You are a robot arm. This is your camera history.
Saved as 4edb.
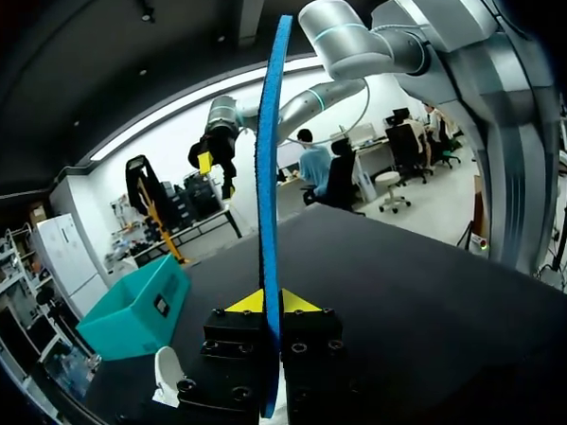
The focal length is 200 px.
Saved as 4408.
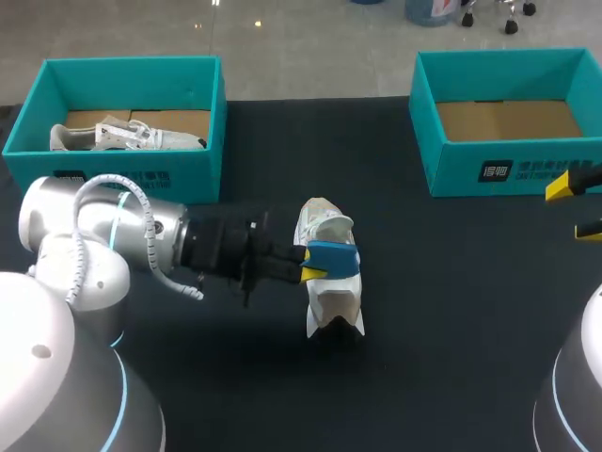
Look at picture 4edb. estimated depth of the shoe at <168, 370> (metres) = 0.12
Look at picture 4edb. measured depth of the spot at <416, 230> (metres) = 1.65
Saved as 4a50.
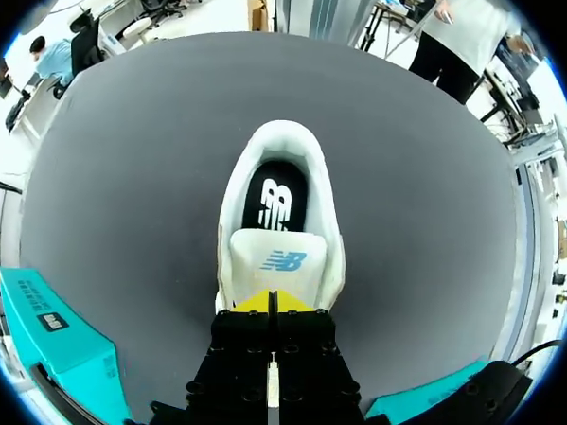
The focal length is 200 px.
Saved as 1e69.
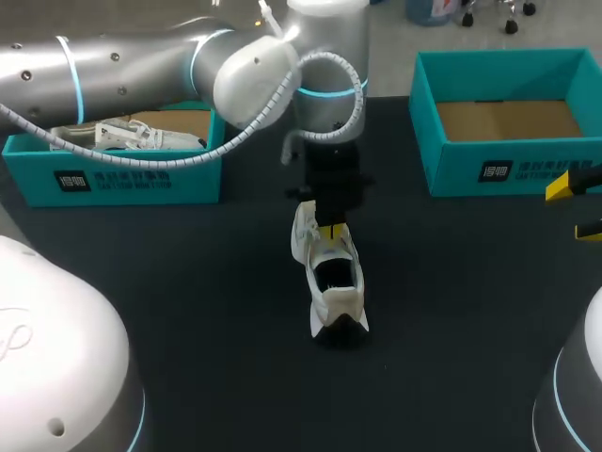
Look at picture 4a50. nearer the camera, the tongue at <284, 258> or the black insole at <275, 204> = tongue
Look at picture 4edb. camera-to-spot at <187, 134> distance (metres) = 2.78
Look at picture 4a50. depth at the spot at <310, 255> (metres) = 0.14
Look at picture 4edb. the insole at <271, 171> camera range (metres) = 0.08
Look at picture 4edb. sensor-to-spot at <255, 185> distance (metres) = 3.08
